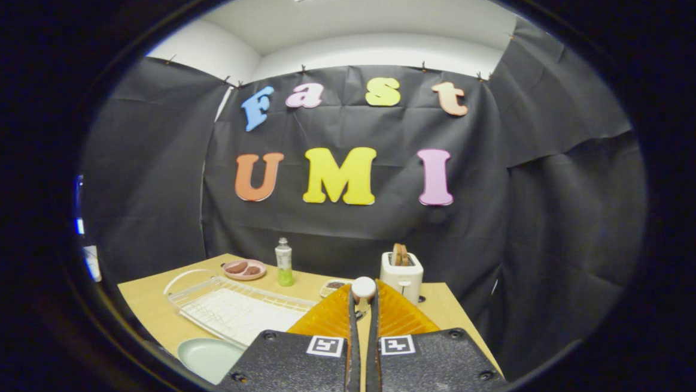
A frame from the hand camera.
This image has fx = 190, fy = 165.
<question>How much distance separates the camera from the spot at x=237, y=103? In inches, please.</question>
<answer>The z-distance from the camera to the spot at x=237, y=103 is 41 in.</answer>
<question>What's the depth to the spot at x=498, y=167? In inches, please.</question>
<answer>The camera sees the spot at x=498, y=167 at a depth of 30 in.</answer>
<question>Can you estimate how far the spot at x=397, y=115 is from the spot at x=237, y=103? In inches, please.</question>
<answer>The estimated distance from the spot at x=397, y=115 to the spot at x=237, y=103 is 42 in.</answer>
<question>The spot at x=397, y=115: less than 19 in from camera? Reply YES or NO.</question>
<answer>NO</answer>
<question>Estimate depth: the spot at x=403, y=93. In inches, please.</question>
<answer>The camera is separated from the spot at x=403, y=93 by 36 in.</answer>
